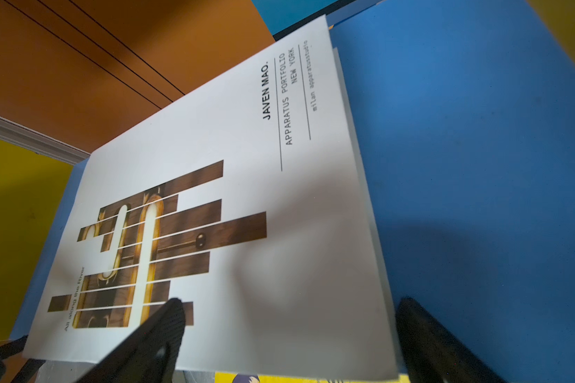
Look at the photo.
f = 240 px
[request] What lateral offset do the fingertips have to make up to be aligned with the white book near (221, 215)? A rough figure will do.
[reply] Left 36 mm
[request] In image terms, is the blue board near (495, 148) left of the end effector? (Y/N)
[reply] N
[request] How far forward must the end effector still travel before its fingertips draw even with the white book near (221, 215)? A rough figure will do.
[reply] 46 mm
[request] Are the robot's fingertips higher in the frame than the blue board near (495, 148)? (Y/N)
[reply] N
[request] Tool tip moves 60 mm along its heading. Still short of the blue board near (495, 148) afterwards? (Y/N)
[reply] N
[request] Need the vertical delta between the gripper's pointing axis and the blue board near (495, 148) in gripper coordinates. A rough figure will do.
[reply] Up 52 mm
